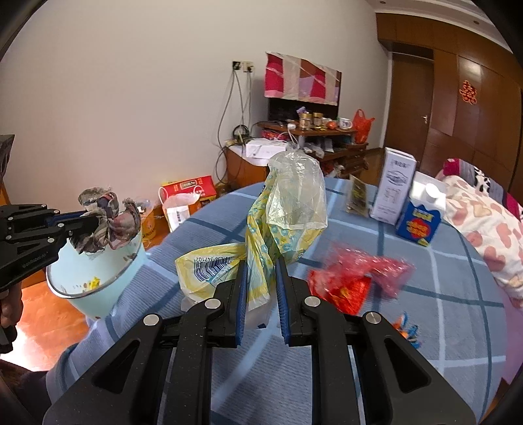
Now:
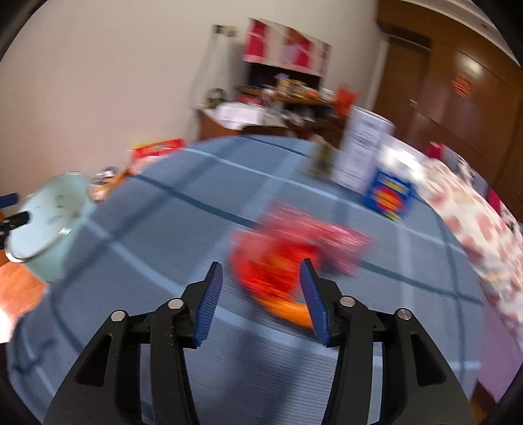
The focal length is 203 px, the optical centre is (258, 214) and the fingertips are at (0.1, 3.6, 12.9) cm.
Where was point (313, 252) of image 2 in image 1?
[367, 281]
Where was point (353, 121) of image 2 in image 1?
[386, 162]
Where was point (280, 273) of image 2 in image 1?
[345, 301]
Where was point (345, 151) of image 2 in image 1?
[380, 190]
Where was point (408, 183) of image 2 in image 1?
[433, 211]
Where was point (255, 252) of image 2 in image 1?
[324, 286]
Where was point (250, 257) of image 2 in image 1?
[321, 291]
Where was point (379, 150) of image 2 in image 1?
[409, 185]
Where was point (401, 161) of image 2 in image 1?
[428, 194]
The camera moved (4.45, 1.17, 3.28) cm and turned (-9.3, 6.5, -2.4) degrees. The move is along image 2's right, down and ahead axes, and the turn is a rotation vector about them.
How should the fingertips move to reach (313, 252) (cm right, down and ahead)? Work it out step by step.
In image 1: (367, 281)
Lens distortion: too large to triangulate
Depth by eye ≈ 17.5 cm
Right of the camera ≈ 5.0 cm
Down from the camera ≈ 3.4 cm
From the fingertips = (right, down, depth) − fingertips = (5.0, 3.4, 17.5) − (0.1, 3.6, 12.9) = (4.9, -0.2, 4.6) cm
If I closed now, would that point be between the fingertips? no
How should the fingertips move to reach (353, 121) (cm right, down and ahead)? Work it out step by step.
In image 1: (386, 162)
Lens distortion: too large to triangulate
Depth by eye ≈ 25.0 cm
Right of the camera ≈ 13.9 cm
Down from the camera ≈ -13.7 cm
From the fingertips = (right, down, depth) − fingertips = (13.9, -13.7, 25.0) − (0.1, 3.6, 12.9) = (13.8, -17.3, 12.1) cm
If I closed now, would that point be between the fingertips? no
